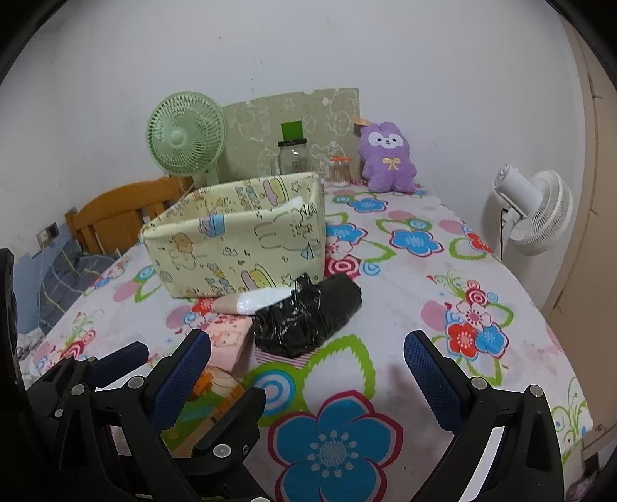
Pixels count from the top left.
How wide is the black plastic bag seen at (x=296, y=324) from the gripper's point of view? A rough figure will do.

5 cm.

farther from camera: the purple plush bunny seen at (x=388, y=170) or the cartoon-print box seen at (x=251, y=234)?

The purple plush bunny.

